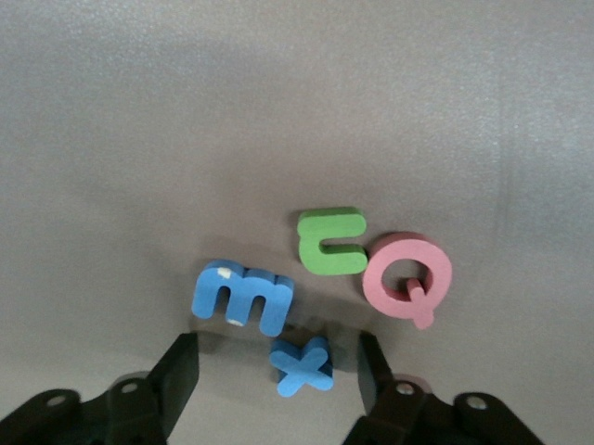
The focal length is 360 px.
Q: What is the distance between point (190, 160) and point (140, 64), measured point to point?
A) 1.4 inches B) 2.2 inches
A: A
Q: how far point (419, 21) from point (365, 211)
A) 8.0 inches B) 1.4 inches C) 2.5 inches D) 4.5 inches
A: C
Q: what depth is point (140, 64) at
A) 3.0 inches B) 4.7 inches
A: B
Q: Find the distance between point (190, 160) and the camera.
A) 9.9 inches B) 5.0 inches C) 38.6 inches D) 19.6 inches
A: B
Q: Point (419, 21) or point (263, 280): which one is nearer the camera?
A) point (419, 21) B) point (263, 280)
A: A
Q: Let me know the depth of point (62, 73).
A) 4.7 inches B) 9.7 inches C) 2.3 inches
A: A
